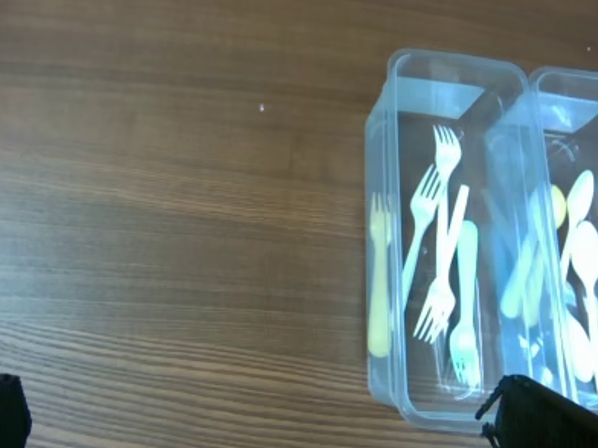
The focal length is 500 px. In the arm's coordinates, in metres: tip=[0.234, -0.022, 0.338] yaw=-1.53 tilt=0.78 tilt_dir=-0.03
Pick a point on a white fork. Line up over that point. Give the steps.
White fork: pixel (424, 200)
Where the gripper would land: (234, 392)
Offset right in the picture ≈ 0.189 m
Offset up in the picture ≈ 0.186 m
Picture right, in the arm's axes = (cos(yaw), sin(yaw)) = (cos(-1.53), sin(-1.53)) = (0.041, -0.999)
Picture up, in the arm's axes = (-sin(yaw), cos(yaw)) = (0.999, 0.041)
Move = offset right × picture right + offset up × picture up = 0.189 × (0.041, -0.999) + 0.186 × (0.999, 0.041) = (0.194, -0.181) m
Goal = tip + move = (0.234, -0.022) + (0.194, -0.181) = (0.428, -0.203) m
Distance to move = √(0.194² + (-0.181)²) = 0.265 m
Lined up to begin with (within 0.02 m)? 0.265 ≥ 0.02, so no
